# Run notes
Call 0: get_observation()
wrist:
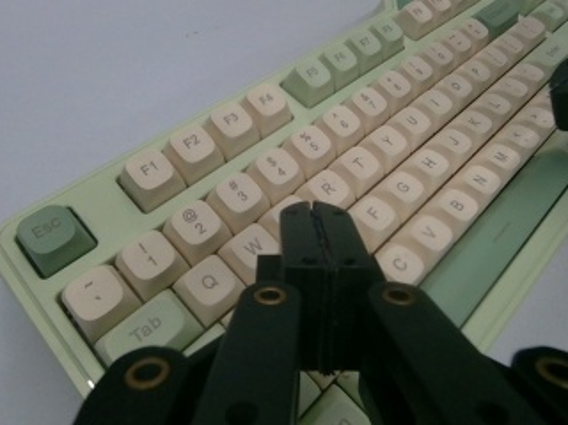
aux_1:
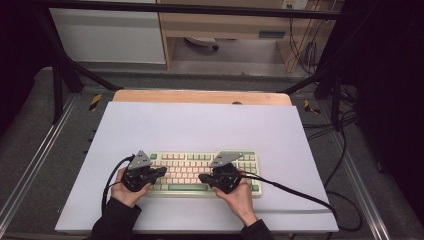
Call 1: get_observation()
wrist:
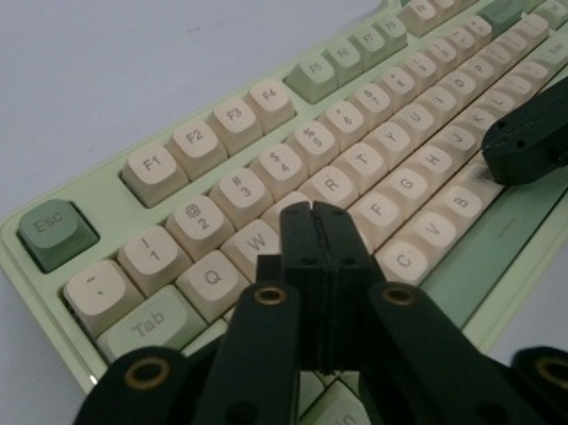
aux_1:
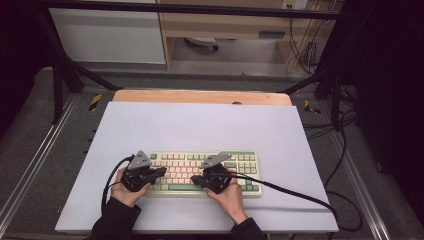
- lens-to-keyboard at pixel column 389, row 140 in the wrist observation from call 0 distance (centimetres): 16
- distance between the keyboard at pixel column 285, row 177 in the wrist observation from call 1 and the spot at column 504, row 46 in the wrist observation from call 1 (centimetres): 16
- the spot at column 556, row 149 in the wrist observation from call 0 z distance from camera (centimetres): 18
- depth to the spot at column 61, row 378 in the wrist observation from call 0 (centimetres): 13
